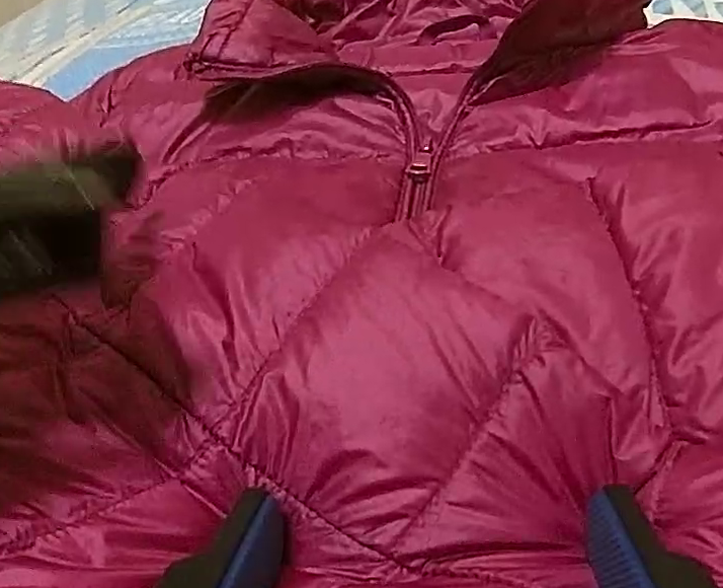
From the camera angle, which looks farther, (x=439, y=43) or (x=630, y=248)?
(x=439, y=43)

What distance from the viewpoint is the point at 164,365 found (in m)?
0.137

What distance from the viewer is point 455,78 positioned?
23.9 centimetres

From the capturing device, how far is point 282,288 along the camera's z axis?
0.144 meters

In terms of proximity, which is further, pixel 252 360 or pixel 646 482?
pixel 252 360

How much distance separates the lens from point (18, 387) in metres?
0.133

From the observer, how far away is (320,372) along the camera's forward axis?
0.405 feet

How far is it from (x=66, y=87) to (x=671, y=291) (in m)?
0.431

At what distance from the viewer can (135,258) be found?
0.552ft

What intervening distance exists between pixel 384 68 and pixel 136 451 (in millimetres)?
201

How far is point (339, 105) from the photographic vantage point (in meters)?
0.227

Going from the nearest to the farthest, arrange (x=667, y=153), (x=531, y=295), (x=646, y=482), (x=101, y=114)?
(x=646, y=482), (x=531, y=295), (x=667, y=153), (x=101, y=114)

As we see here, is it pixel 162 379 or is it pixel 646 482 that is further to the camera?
pixel 162 379

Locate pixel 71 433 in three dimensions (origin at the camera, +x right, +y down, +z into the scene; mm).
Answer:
(-66, 30, 128)

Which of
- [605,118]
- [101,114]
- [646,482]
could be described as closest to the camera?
[646,482]

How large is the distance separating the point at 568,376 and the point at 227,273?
0.275ft

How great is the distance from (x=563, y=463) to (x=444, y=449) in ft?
0.074

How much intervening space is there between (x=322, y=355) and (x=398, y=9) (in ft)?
0.810

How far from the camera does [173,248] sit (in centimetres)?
16.8

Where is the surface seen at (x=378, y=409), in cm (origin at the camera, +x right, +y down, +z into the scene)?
(0.3, 2.2, 11.7)

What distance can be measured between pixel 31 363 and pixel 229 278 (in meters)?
0.054

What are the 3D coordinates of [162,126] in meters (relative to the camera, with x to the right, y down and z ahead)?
(-0.080, -0.067, 0.235)

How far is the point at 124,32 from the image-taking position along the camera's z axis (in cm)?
50.3
